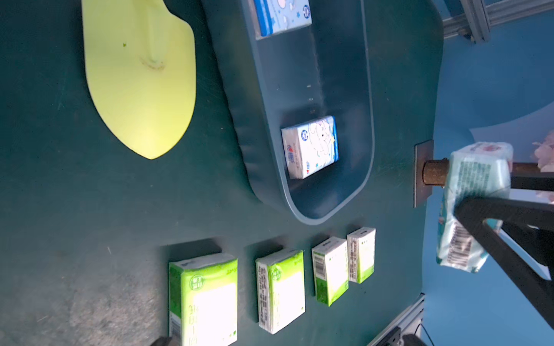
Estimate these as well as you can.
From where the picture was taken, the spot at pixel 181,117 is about 0.211 metres away.
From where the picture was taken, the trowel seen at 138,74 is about 0.184 metres away.
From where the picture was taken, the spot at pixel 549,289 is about 0.126 metres away.
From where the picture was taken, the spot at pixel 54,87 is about 0.162 metres away.
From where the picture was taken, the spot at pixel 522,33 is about 0.644 metres away.
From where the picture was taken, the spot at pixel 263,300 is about 0.267 metres away.
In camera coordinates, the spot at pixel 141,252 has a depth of 0.197 metres.
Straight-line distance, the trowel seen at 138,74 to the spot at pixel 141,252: 0.119 metres.
